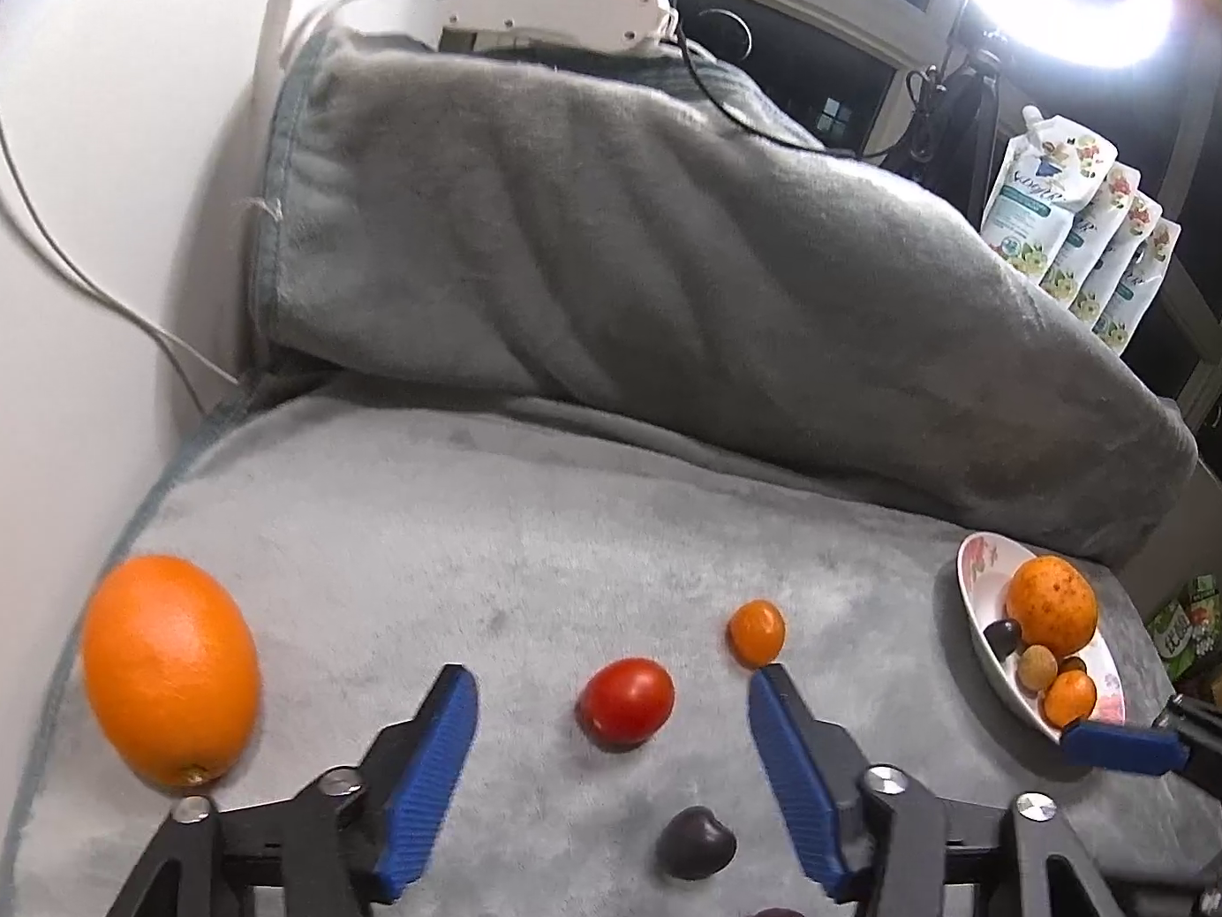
Would moving the red tomato at pixel (626, 701) leftward in the camera view bring it horizontally closer to the large orange at pixel (165, 646)?
A) yes
B) no
Answer:
A) yes
Would choosing the large orange at pixel (165, 646) be an error if the request was for whichever of the large orange at pixel (165, 646) and the red tomato at pixel (626, 701) is further right in the image?
A) yes
B) no
Answer:
A) yes
